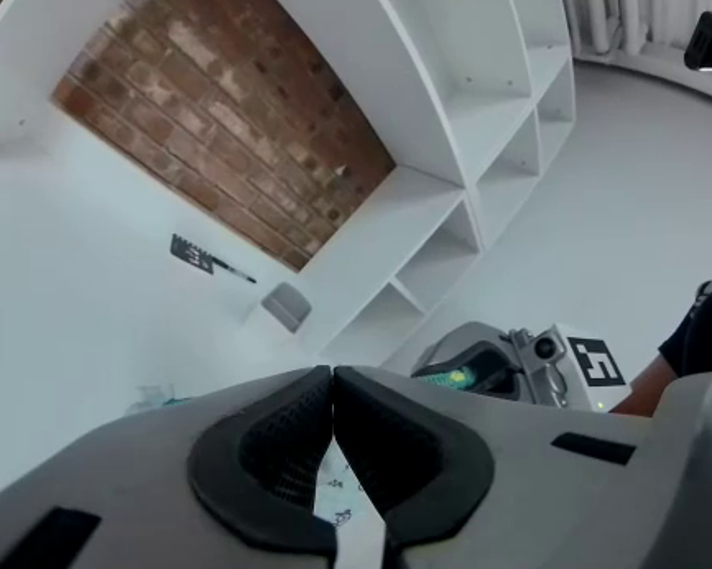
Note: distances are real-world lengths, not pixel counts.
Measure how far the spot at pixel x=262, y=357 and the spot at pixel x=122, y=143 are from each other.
Just about 52.9 cm.
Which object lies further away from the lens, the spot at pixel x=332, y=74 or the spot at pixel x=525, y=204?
The farther one is the spot at pixel x=525, y=204.
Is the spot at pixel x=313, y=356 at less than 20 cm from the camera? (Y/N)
N
